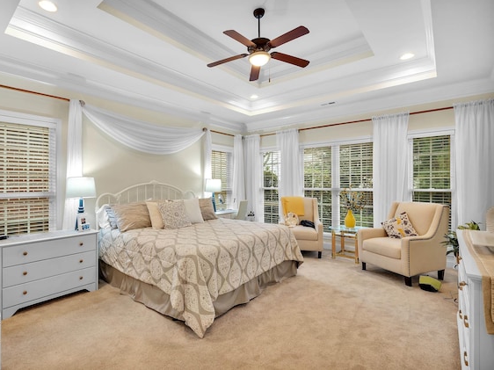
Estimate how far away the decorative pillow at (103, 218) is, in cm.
381.1
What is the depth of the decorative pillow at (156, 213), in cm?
369.9
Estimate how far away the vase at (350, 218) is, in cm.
451.6
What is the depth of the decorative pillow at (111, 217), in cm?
366.5
